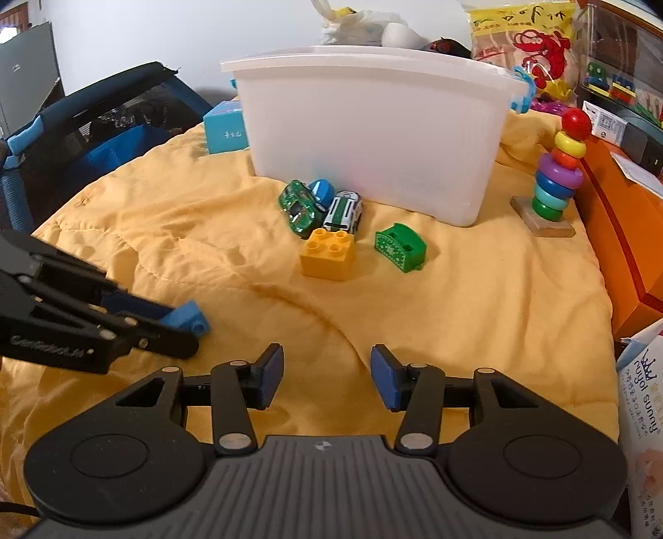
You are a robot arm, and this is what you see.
Question: Measured from the camera, is the spot at pixel (327,37) farther than the yellow toy brick at pixel (327,253)?
Answer: Yes.

Question: Let me know the depth of the green toy car at pixel (299,207).
Answer: Looking through the camera, the green toy car at pixel (299,207) is about 25.1 cm away.

Question: Which is at less depth: the spot at pixel (504,174) or the white-and-green toy car at pixel (343,211)?
Answer: When the spot at pixel (504,174) and the white-and-green toy car at pixel (343,211) are compared by distance to the camera, the closer is the white-and-green toy car at pixel (343,211).

Question: Depth of the white plastic bin at pixel (373,137) from the viewer?
Answer: In camera coordinates, the white plastic bin at pixel (373,137) has a depth of 23.8 cm.

Question: Which is at less depth: the spot at pixel (205,342) or the small green toy wagon at pixel (400,248)?
Answer: Between the spot at pixel (205,342) and the small green toy wagon at pixel (400,248), the one closer to the camera is the spot at pixel (205,342).

Question: Which is farther from the spot the photo was taken from, the spot at pixel (247,66) or the spot at pixel (286,153)?
Answer: For the spot at pixel (247,66) versus the spot at pixel (286,153), the deeper object is the spot at pixel (286,153).

Question: Could you check which is nearer to the camera, the spot at pixel (349,26) or the yellow quilted cloth at pixel (456,315)?
Answer: The nearer to the camera, of the spot at pixel (349,26) and the yellow quilted cloth at pixel (456,315), is the yellow quilted cloth at pixel (456,315).

Question: I want to know how far the spot at pixel (354,74) is from the camera.
Answer: In this image, the depth of the spot at pixel (354,74) is roughly 20.0 cm.

